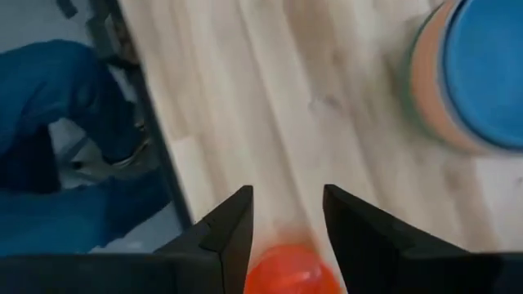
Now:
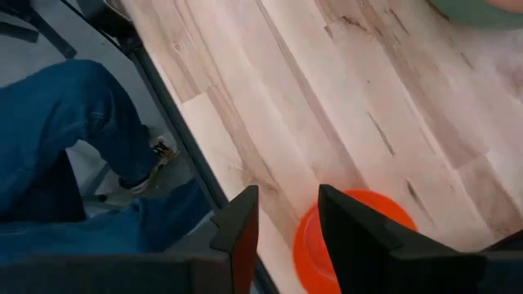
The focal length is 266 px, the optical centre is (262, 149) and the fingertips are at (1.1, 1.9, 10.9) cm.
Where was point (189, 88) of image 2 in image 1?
[182, 129]
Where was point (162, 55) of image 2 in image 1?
[162, 96]
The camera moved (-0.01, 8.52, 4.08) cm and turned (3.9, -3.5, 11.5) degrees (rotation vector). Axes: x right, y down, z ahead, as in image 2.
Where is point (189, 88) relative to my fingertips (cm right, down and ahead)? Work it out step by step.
Same point in image 1: (182, 129)
Lens distortion: small
With the camera's turn undone = (182, 129) rotated by (-3.9, 3.5, -11.5) degrees = (199, 162)
Parallax in y = 162 - 88 = 74 px
Pixels from centre = 162 - 149 = 13 px
Depth = (focal length · move down - pixels from centre · move ahead) / parallax = (266 · 8.52 - 13 · 4.08) / 74 = (2266.32 - 53.04) / 74 = 2213.28 / 74 = 29.9 cm
Right of the camera = (x - centre x) · depth / focal length = (189 - 262) · 29.9 / 266 = -8.2 cm
Down from the camera = (y - centre y) · depth / focal length = (88 - 149) · 29.9 / 266 = -6.9 cm
Offset = (right, down, depth) - fingertips = (-8.2, -6.9, 29.9) - (1.1, 1.9, 10.9) = (-9.3, -8.8, 19.0) cm
If I closed now, would that point be between the fingertips? no
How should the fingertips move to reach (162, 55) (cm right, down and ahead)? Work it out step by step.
Same point in image 1: (162, 96)
Lens distortion: small
With the camera's turn undone = (162, 96) rotated by (-3.9, 3.5, -11.5) degrees = (174, 134)
Parallax in y = 134 - 55 = 79 px
Pixels from centre = 134 - 149 = -15 px
Depth = (focal length · move down - pixels from centre · move ahead) / parallax = (266 · 8.52 - (-15) · 4.08) / 79 = (2266.32 - (-61.2)) / 79 = 2327.52 / 79 = 29.5 cm
Right of the camera = (x - centre x) · depth / focal length = (162 - 262) · 29.5 / 266 = -11.1 cm
Down from the camera = (y - centre y) · depth / focal length = (55 - 149) · 29.5 / 266 = -10.4 cm
Offset = (right, down, depth) - fingertips = (-11.1, -10.4, 29.5) - (1.1, 1.9, 10.9) = (-12.2, -12.3, 18.6) cm
If I closed now, would that point be between the fingertips? no
